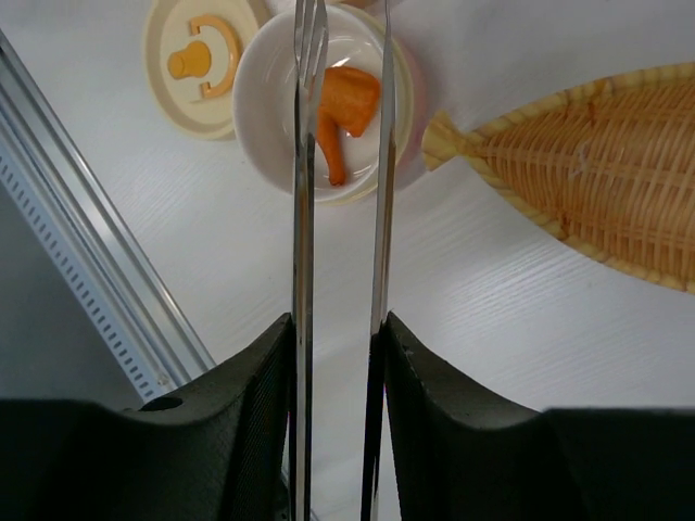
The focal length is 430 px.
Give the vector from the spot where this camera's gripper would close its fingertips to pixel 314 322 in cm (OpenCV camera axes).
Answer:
(-2.4, 2.9, 20.6)

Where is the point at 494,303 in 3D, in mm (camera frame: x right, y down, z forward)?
(100, 27, 287)

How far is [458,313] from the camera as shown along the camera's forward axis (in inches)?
11.81

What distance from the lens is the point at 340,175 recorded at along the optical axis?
27.8 centimetres

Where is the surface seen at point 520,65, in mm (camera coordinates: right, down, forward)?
(100, -115, 243)

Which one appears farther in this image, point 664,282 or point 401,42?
point 401,42

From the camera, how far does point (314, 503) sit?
414 mm

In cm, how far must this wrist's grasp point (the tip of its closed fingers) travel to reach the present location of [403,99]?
14.0

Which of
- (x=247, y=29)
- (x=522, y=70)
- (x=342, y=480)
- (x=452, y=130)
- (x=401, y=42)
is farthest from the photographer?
(x=342, y=480)

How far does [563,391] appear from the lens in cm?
28.4

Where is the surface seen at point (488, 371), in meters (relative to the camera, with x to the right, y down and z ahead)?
(0.100, 0.077, 0.303)

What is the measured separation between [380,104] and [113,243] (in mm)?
318

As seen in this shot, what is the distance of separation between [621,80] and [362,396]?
0.910 feet

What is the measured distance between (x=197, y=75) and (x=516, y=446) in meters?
0.34

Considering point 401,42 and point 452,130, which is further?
point 401,42

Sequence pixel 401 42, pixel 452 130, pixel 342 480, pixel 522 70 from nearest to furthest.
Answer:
1. pixel 452 130
2. pixel 522 70
3. pixel 401 42
4. pixel 342 480

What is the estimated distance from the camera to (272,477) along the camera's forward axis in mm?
93

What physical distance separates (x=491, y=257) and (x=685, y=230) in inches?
4.07

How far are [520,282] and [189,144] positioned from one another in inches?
11.12

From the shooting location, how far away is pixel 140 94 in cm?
36.4

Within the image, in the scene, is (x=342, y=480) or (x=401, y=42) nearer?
(x=401, y=42)

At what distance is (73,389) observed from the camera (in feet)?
1.75

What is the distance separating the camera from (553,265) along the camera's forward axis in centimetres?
26.6

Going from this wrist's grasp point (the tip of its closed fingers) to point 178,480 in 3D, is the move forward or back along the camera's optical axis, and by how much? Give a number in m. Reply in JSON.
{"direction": "back", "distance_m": 0.099}

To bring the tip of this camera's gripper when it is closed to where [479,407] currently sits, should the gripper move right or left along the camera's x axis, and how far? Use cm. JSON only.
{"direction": "right", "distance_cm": 2.6}

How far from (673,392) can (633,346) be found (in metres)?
0.04

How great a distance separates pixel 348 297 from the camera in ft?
1.09
